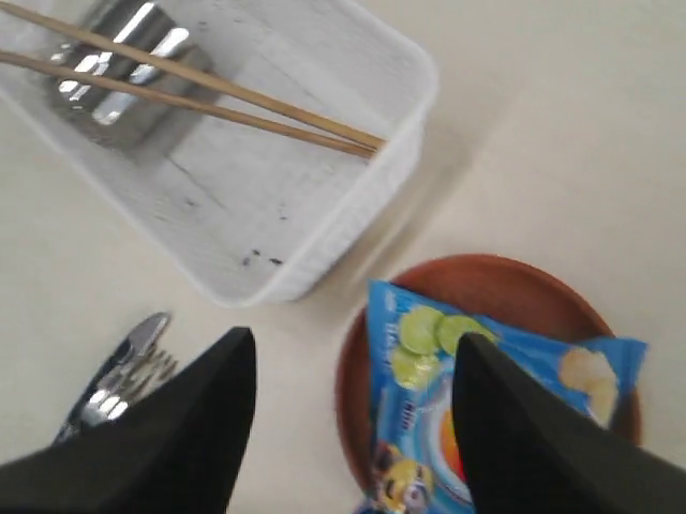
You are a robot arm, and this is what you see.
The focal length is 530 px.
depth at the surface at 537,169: 30.1 centimetres.
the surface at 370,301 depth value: 27.5 centimetres.
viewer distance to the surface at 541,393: 9.0 centimetres.
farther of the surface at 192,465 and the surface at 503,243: The surface at 503,243.
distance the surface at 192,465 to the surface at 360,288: 22.8 centimetres.
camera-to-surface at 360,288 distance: 30.3 centimetres.
